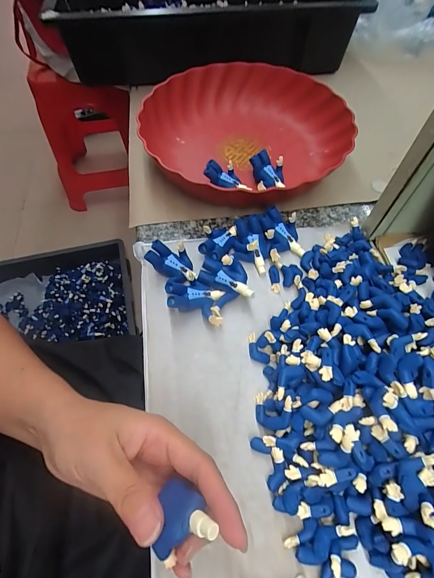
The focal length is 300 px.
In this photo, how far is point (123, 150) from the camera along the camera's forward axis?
1.460 m

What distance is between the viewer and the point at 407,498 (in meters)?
0.175

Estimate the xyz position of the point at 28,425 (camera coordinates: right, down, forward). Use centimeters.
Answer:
(-13.1, 9.5, 20.9)

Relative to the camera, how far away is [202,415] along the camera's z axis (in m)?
0.233

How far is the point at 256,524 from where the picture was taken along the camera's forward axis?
0.198 metres

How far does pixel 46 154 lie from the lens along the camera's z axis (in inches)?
49.76

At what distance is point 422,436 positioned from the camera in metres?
0.188

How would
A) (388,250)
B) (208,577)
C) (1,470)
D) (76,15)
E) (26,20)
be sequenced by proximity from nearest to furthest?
(208,577) < (1,470) < (388,250) < (76,15) < (26,20)

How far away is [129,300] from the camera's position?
3.303ft

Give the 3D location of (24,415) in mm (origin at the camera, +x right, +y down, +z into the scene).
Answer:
(-135, 89, 210)

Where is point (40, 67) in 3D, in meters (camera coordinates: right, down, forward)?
(-0.591, -0.741, 0.999)

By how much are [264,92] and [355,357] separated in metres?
0.387

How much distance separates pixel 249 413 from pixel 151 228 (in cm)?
21.1

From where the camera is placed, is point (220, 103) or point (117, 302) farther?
point (117, 302)

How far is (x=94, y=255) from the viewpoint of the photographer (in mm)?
1112

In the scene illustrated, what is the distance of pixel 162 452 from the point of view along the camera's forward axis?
0.575 ft

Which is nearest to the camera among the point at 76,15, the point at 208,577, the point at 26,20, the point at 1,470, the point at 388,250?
the point at 208,577

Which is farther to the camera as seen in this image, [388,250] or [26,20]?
[26,20]

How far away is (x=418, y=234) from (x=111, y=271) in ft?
3.146

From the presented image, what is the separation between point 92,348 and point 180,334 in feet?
0.581

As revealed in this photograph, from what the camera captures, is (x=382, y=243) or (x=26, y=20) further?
(x=26, y=20)

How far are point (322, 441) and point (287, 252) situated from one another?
175 mm

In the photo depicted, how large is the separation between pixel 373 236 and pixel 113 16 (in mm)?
434
